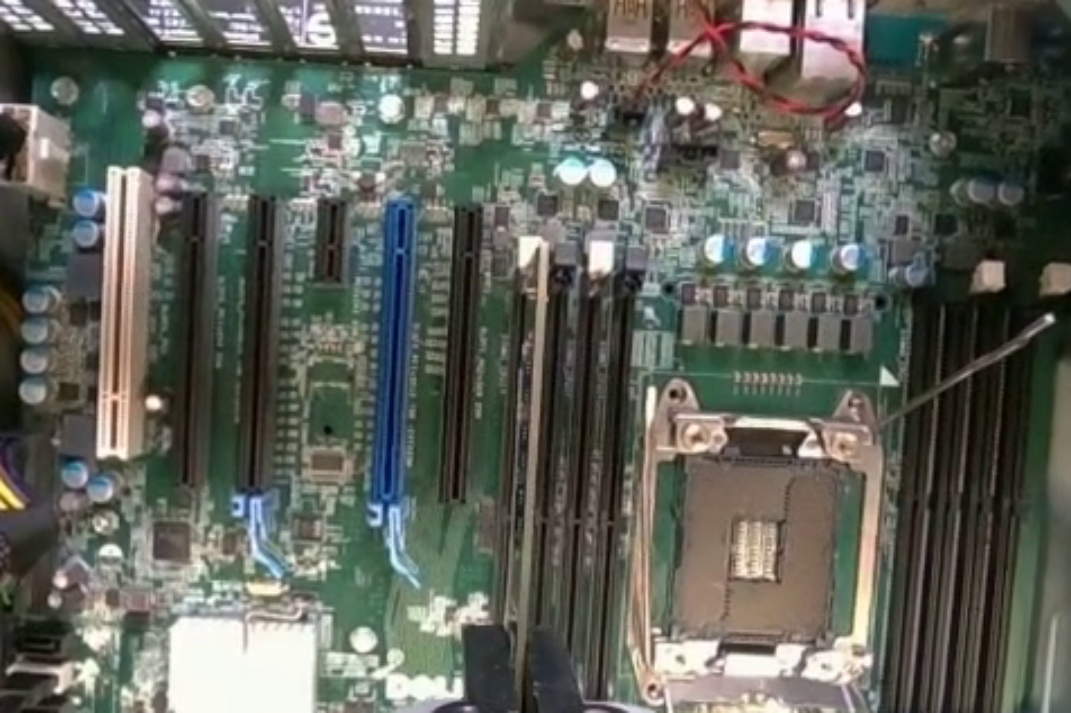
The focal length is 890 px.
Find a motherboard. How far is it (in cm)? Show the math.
Pixel: (406, 356)
Opposite edges: (28, 424), (907, 383)
Size in the image = √((907 - 28)² + (424 - 383)²) = 880 px
True size ≈ 27.4 cm
Depth = focal length × true size / size in the image = 890 × 27.4 / 880 = 27.7 cm
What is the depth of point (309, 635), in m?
0.27
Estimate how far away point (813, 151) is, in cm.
27.0
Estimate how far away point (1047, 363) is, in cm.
27.6
